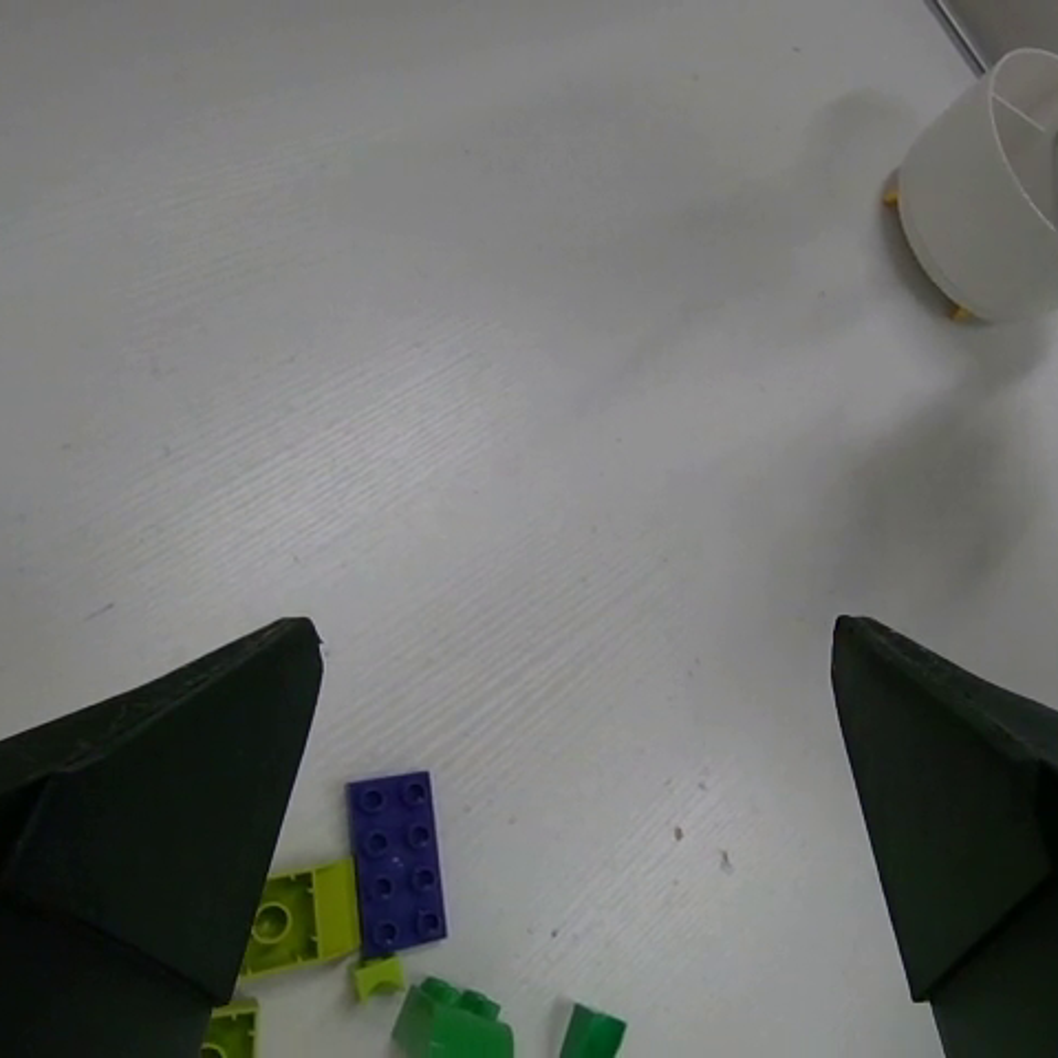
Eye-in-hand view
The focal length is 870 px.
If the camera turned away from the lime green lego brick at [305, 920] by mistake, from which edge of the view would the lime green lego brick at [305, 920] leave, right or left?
Left
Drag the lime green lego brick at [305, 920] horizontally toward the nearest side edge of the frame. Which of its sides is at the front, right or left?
Left
